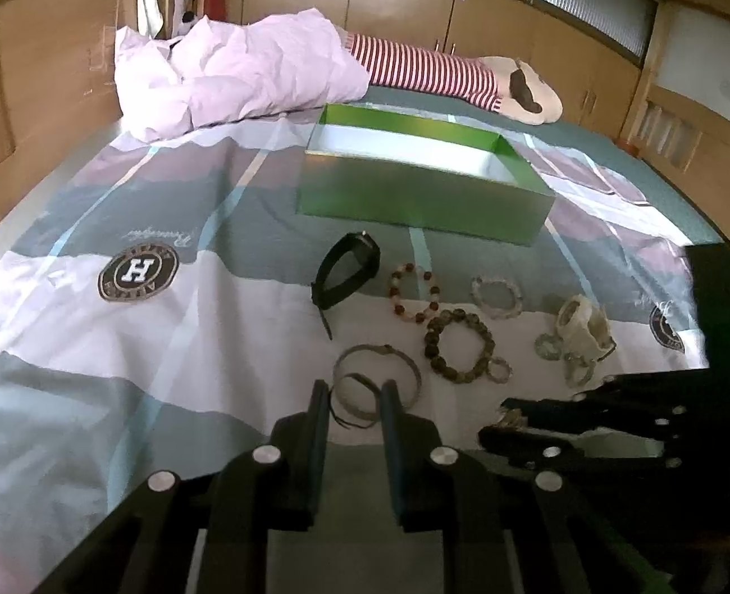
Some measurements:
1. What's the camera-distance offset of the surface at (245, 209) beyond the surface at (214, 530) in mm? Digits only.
298
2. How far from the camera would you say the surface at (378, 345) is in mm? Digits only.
250
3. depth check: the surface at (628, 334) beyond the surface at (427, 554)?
yes
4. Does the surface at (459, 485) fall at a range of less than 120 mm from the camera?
yes
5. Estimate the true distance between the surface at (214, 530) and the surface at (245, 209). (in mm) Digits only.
343
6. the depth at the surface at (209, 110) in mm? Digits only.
485
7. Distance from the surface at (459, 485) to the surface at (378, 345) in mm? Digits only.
185
